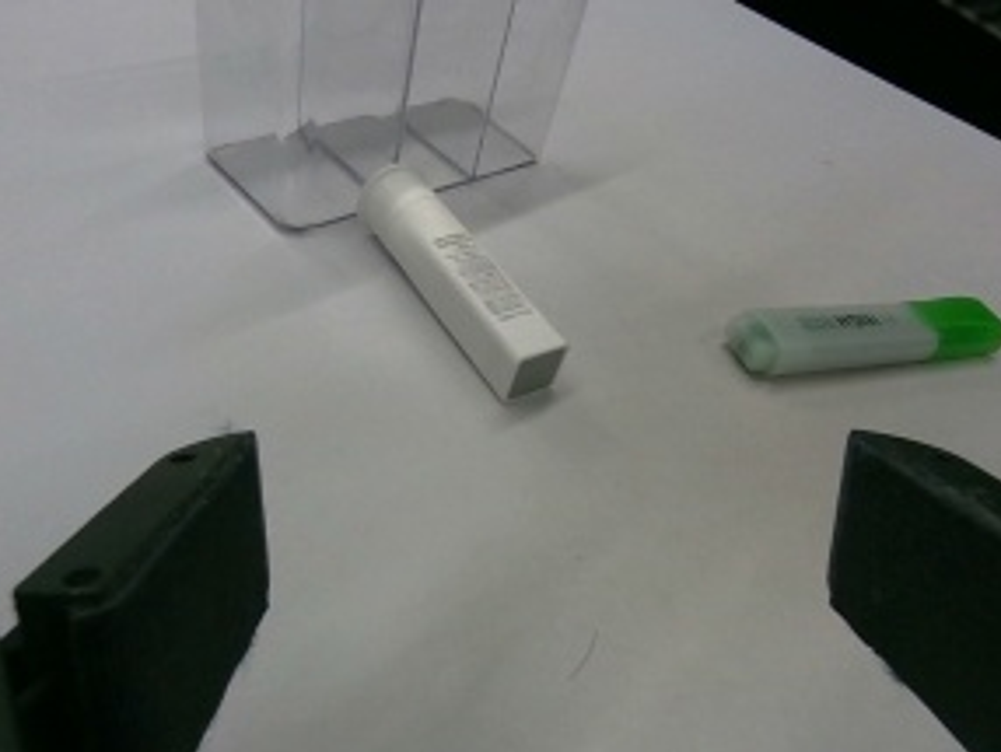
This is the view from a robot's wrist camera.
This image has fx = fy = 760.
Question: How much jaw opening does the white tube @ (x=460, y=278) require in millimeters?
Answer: 22

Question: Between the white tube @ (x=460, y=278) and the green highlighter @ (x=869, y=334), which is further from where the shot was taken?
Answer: green highlighter

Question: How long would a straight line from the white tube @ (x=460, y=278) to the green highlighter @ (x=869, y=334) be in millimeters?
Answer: 148

